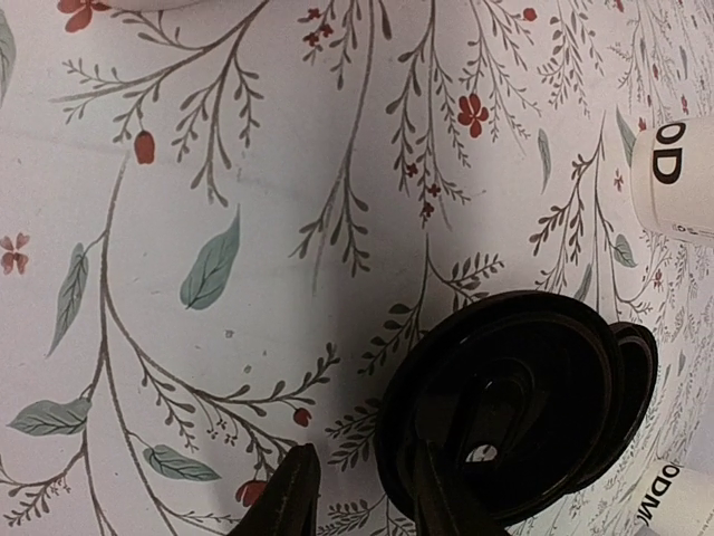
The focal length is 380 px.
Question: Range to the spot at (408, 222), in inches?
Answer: Depth: 4.4 inches.

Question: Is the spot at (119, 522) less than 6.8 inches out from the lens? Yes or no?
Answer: Yes

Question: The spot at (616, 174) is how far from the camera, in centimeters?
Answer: 15.7 centimeters from the camera.

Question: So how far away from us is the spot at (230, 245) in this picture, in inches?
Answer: Its depth is about 3.7 inches.

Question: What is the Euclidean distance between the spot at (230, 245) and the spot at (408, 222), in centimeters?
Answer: Straight line: 5.2 centimeters.

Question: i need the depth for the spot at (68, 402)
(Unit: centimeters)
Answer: Close to 7.9 centimeters.

